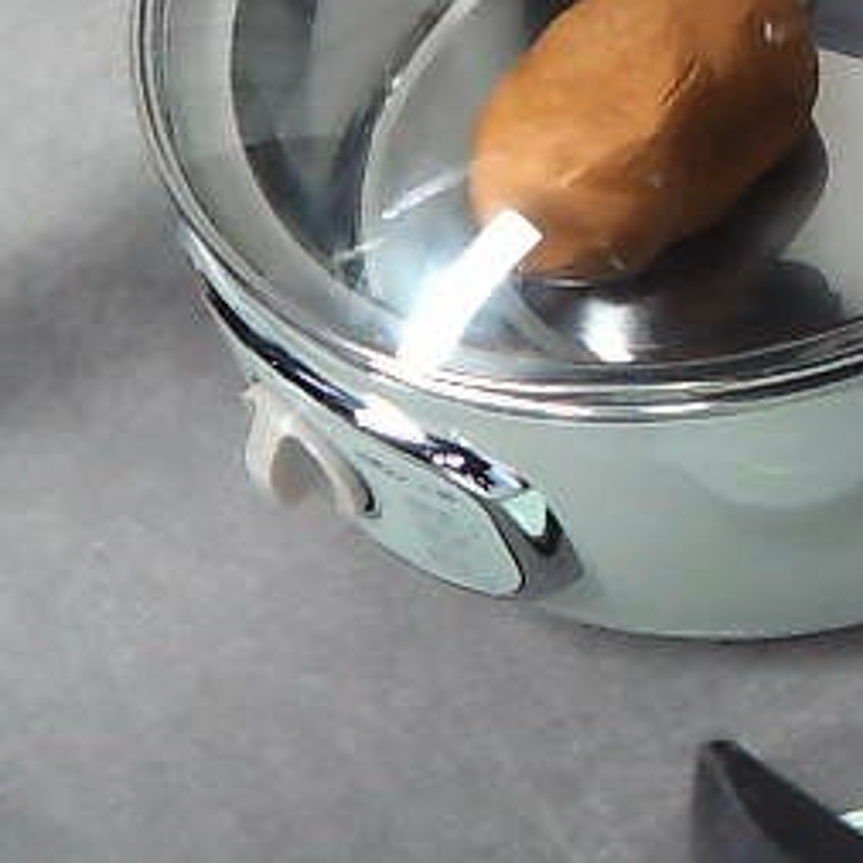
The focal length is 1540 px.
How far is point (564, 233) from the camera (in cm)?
36.0
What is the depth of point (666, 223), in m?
0.36
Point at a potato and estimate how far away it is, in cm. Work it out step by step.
Pixel: (649, 114)
Opposite edges: (554, 18), (731, 207)
Size in the image = sqrt((731 - 554)^2 + (207 - 18)^2) = 259 px
Real size ≈ 6.2 cm
Distance from the camera = focal length * real size / size in the image = 1540 * 6.2 / 259 = 36.9 cm
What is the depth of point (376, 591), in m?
0.43
